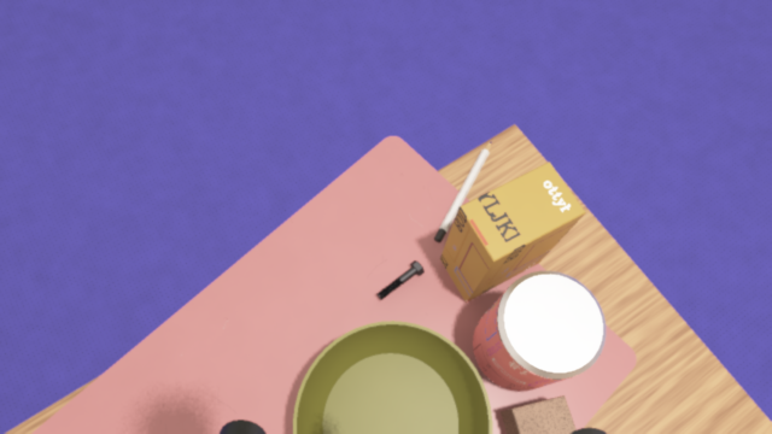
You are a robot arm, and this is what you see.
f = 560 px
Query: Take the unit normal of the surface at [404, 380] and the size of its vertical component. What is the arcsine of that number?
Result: 90°.
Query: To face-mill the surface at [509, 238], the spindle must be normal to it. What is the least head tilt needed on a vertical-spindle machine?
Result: 0°.
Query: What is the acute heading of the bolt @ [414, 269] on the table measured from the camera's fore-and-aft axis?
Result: 49°.
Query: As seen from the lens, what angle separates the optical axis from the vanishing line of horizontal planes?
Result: 68°.
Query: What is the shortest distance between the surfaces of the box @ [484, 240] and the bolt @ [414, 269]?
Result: 19mm.
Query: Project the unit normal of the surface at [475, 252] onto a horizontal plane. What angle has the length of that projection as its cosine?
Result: 0°.
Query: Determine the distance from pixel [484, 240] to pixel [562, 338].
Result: 83mm.
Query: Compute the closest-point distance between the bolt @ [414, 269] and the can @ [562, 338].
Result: 63mm.
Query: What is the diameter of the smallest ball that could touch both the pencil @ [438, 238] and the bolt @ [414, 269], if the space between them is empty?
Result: 27mm.
